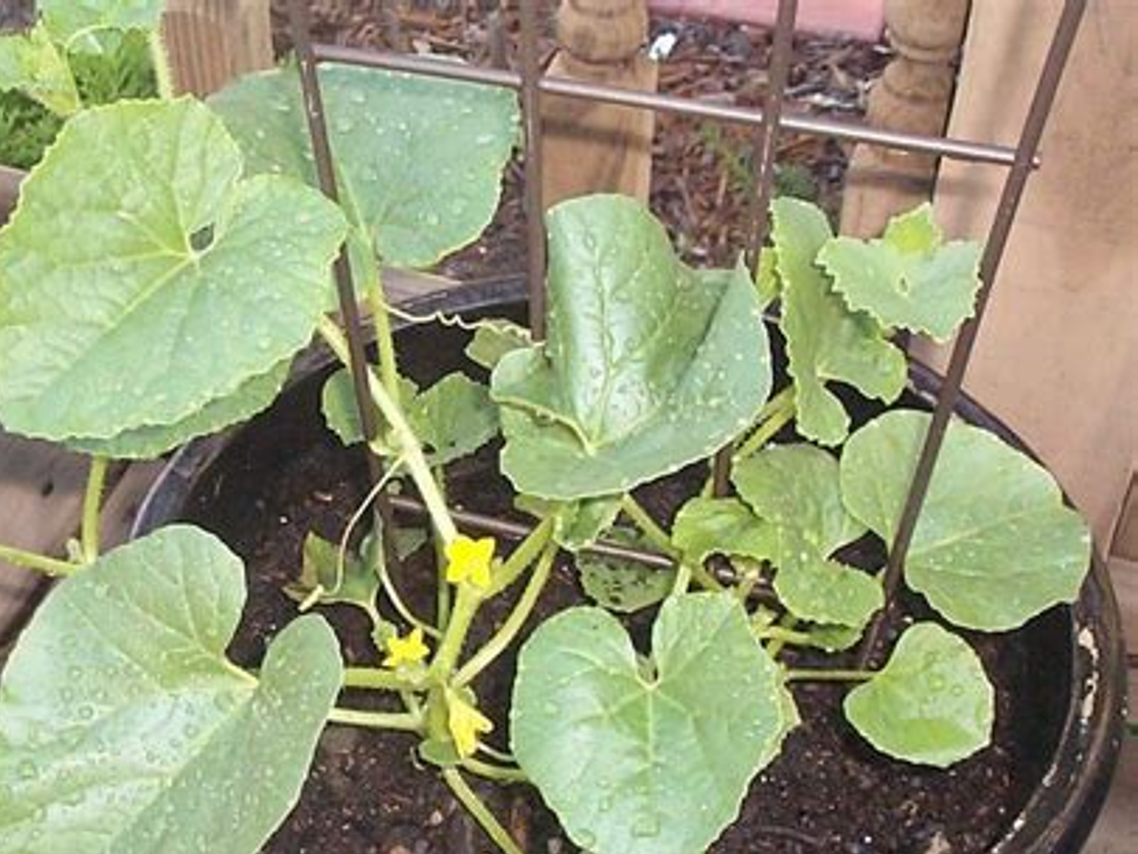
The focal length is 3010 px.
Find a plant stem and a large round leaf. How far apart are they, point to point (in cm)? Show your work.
Plant stem: pixel (400, 436), depth ~ 135.2 cm
Large round leaf: pixel (144, 745), depth ~ 131.2 cm
Difference in the image plane ~ 17.5 cm
Depth difference = 135.2 - 131.2 = 4.0 cm
Total distance = sqrt(difference in the image plane**2 + depth difference**2) = sqrt(17.5**2 + 4.0**2) = 18.0 cm
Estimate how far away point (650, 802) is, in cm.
126.5
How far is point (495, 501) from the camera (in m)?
1.616
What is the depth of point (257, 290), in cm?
120.7
